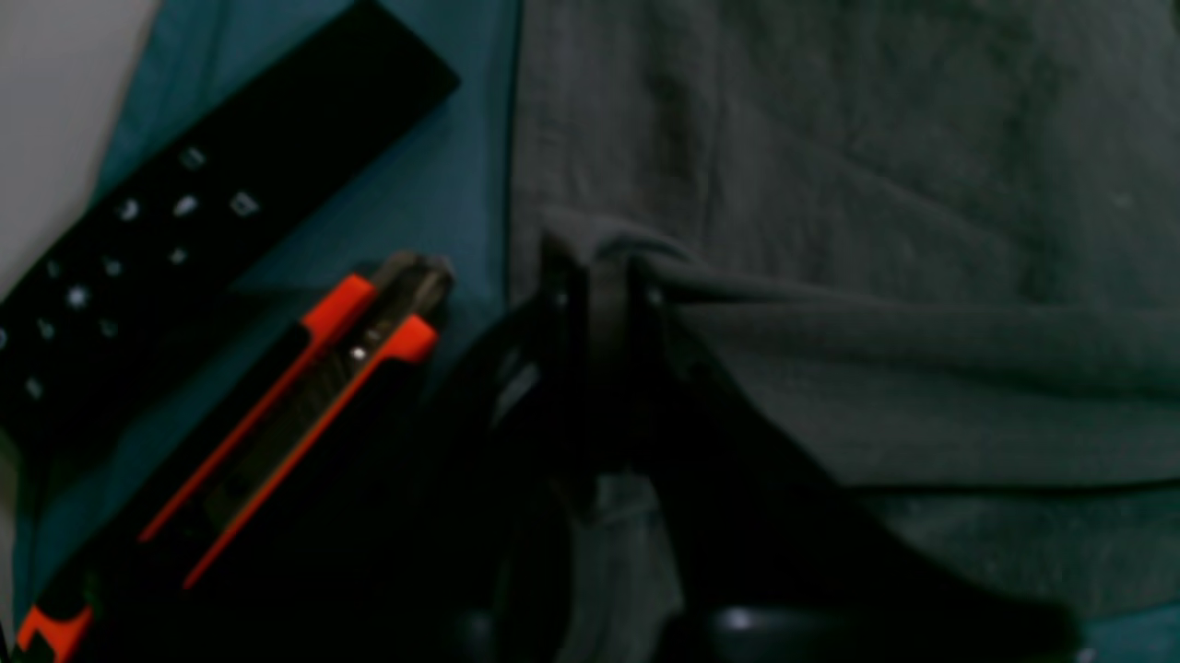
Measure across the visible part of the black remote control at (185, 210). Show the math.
Real size ≈ 3.9 cm
Edges: (141, 166), (244, 269)
Size in pixels = √((244 - 141)² + (269 - 166)²) = 146 px
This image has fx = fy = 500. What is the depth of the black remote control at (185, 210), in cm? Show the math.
Depth = focal length × real size / size in pixels = 500 × 3.9 / 146 = 13.4 cm
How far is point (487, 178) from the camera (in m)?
0.151
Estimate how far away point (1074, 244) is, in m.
0.160
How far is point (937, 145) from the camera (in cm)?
16.4
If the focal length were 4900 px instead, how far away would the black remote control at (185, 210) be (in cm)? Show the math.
Depth = focal length × real size / size in pixels = 4900 × 3.9 / 146 = 130.9 cm
